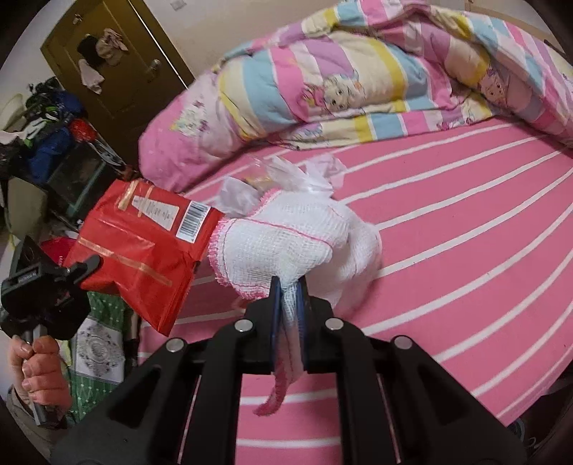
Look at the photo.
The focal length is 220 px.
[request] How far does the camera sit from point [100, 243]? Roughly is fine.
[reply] Approximately 16 centimetres.
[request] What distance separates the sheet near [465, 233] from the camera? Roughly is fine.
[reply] About 24 centimetres.
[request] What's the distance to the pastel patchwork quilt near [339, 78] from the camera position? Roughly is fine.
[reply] The depth is 36 centimetres.
